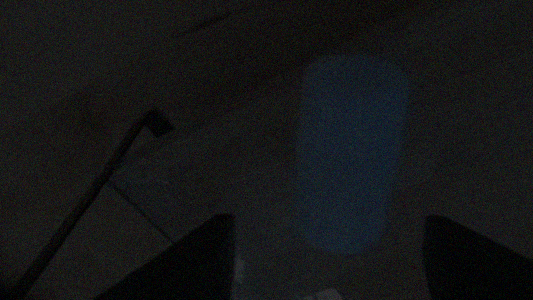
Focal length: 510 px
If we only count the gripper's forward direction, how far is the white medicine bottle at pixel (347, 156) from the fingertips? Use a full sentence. Ignoring sideways offset, the white medicine bottle at pixel (347, 156) is ahead of the fingertips along the gripper's pointing direction by 0.047 m.
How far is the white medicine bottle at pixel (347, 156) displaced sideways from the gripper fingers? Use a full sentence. The lateral move that lines the hand up with the white medicine bottle at pixel (347, 156) is 0.008 m right.
